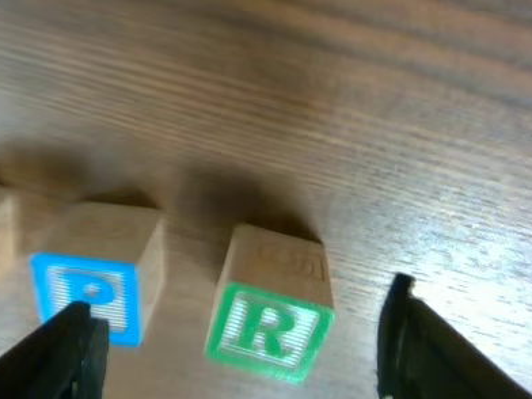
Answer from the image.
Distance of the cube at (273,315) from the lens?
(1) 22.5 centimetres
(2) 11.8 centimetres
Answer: 2
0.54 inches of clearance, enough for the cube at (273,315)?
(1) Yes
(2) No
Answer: 2
